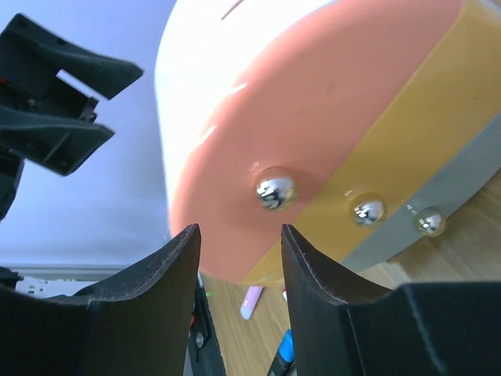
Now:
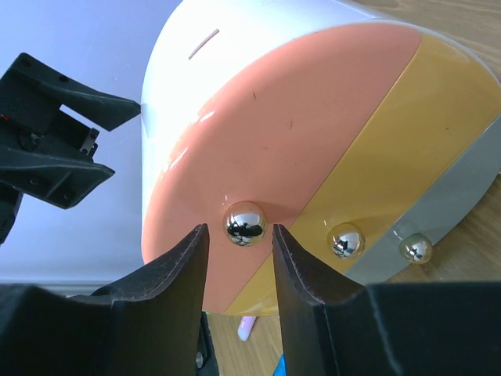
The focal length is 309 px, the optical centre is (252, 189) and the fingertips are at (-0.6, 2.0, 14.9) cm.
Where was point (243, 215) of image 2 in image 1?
[275, 180]
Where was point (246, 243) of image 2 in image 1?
[276, 207]
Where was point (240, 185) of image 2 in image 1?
[274, 149]
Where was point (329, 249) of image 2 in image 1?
[350, 219]
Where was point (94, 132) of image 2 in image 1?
[93, 101]
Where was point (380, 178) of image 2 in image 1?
[406, 146]
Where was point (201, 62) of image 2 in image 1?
[234, 24]
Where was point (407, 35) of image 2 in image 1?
[449, 1]
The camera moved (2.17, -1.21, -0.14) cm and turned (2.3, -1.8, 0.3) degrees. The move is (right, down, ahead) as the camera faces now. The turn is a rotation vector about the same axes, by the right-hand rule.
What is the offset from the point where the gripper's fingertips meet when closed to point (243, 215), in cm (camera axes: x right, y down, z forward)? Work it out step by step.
Match in image 1: (275, 180)
Lens distortion: small
Without the rotation = (275, 180) rotated by (-2.3, 1.8, -0.3) degrees = (285, 192)
Shift in x = 285 - 243 = 42 px
Pixels from centre = 285 - 252 = 33 px
Depth = (focal length * move right - pixels from centre * move ahead) / shift = (309 * 2.17 - 33 * (-0.14)) / 42 = (670.53 - (-4.62)) / 42 = 675.15 / 42 = 16.1 cm
Right of the camera = (x - centre x) * depth / focal length = (243 - 252) * 16.1 / 309 = -0.5 cm
Down from the camera = (y - centre y) * depth / focal length = (215 - 189) * 16.1 / 309 = 1.4 cm
Offset = (right, down, depth) - fingertips = (-0.5, 1.4, 16.1) - (-0.6, 2.0, 14.9) = (0.1, -0.6, 1.2) cm
Between the fingers? maybe
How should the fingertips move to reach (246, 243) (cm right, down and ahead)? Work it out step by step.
Match in image 1: (276, 207)
Lens distortion: small
Without the rotation = (276, 207) rotated by (-2.3, 1.8, -0.3) degrees = (286, 219)
Shift in x = 286 - 246 = 40 px
Pixels from centre = 286 - 252 = 34 px
Depth = (focal length * move right - pixels from centre * move ahead) / shift = (309 * 2.17 - 34 * (-0.14)) / 40 = (670.53 - (-4.76)) / 40 = 675.29 / 40 = 16.9 cm
Right of the camera = (x - centre x) * depth / focal length = (246 - 252) * 16.9 / 309 = -0.3 cm
Down from the camera = (y - centre y) * depth / focal length = (243 - 189) * 16.9 / 309 = 3.0 cm
Offset = (right, down, depth) - fingertips = (-0.3, 3.0, 16.9) - (-0.6, 2.0, 14.9) = (0.3, 1.0, 2.0) cm
Between the fingers? no
